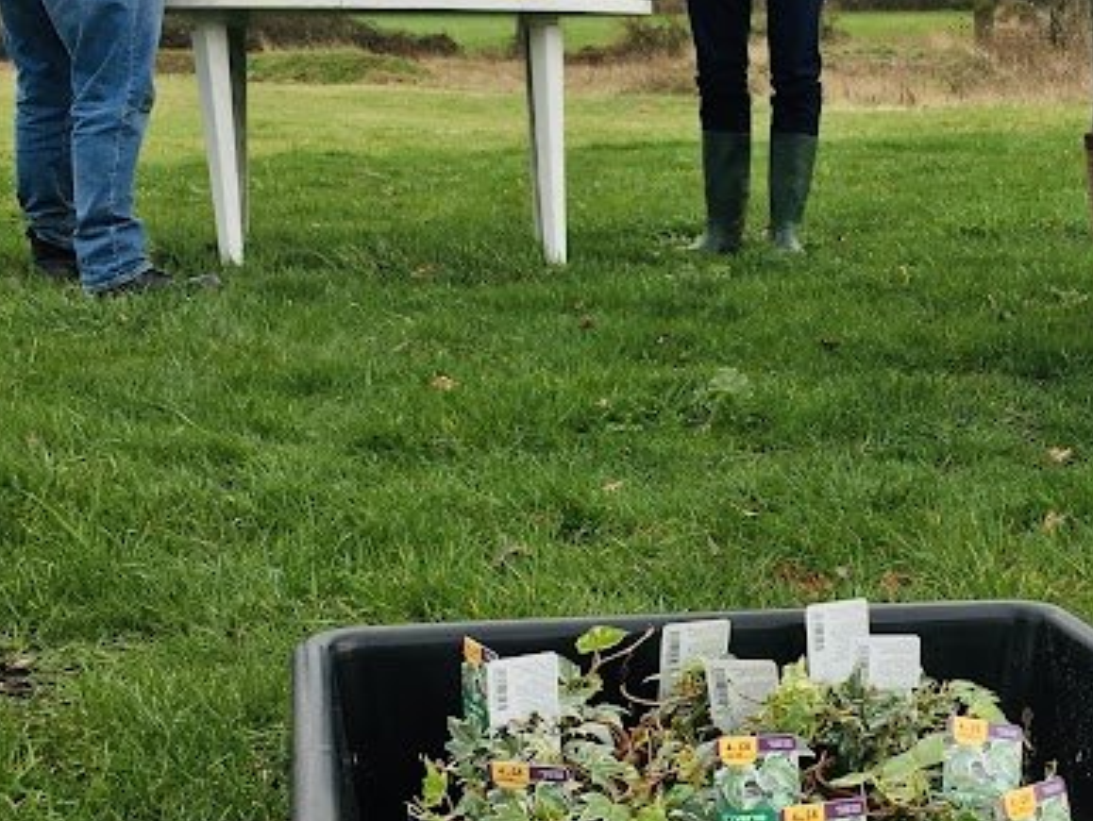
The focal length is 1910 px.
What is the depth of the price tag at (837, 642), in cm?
193.0
